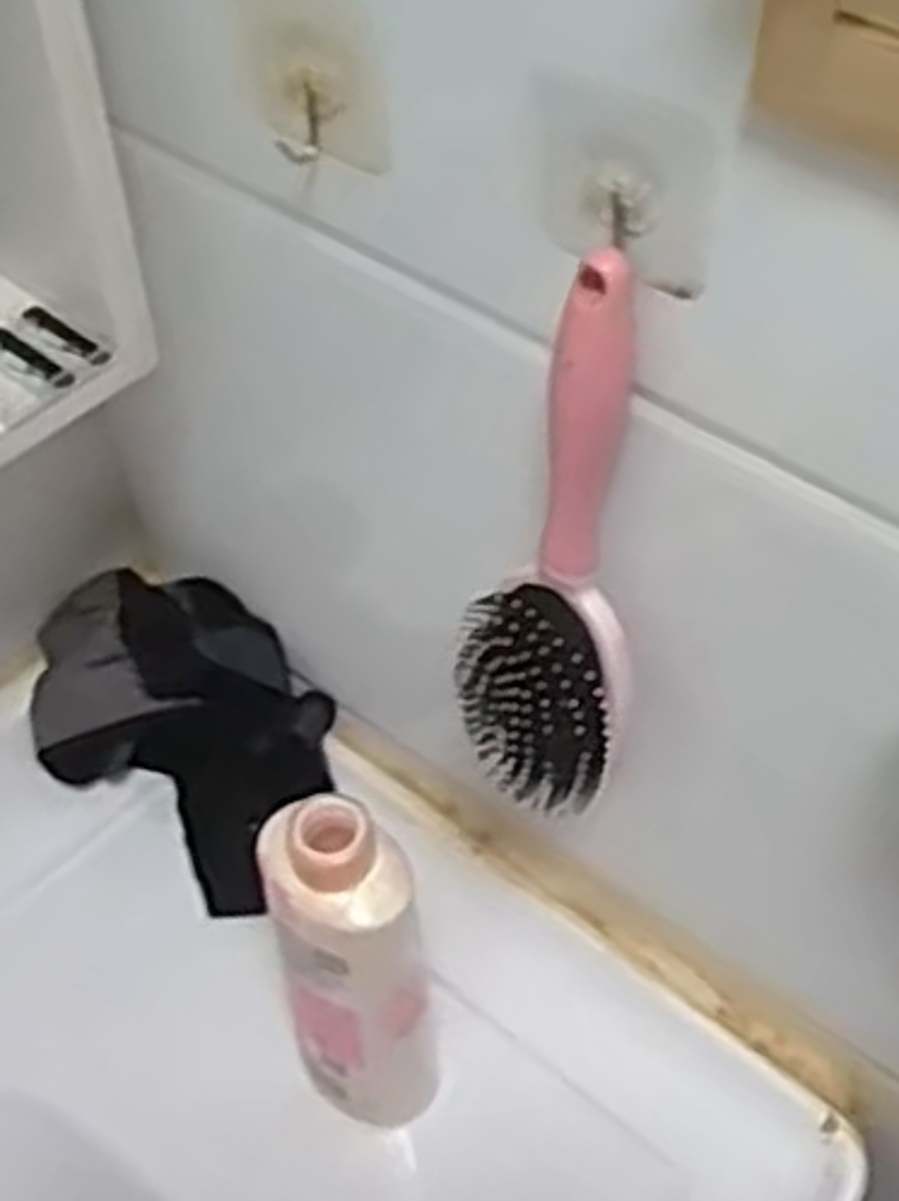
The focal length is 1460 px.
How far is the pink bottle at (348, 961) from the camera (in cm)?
58.4
